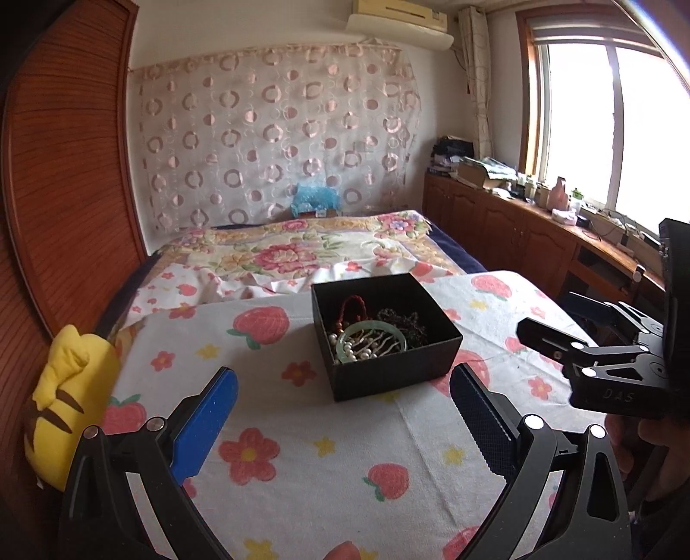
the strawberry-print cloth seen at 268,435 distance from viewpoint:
8.1 inches
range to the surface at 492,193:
56.8 inches
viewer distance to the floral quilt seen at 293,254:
45.0 inches
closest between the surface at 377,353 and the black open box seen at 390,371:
the black open box seen at 390,371
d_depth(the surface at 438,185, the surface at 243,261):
35.6 inches
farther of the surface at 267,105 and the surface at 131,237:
the surface at 267,105
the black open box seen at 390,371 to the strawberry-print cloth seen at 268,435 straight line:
5.0 inches
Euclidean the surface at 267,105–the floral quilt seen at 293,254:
52.2 inches
